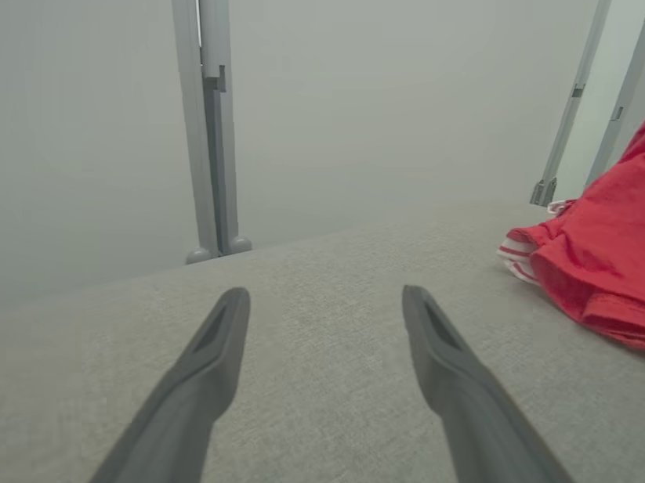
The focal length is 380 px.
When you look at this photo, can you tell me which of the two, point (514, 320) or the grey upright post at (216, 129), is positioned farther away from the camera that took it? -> The grey upright post at (216, 129).
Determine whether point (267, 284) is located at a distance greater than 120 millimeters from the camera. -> Yes.
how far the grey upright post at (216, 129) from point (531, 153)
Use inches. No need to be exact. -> Approx. 34 inches.
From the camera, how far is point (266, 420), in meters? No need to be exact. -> Approx. 0.17 meters.
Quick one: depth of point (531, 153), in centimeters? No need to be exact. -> Approx. 104 centimeters.
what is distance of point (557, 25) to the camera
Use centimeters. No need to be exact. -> Approx. 90 centimeters.
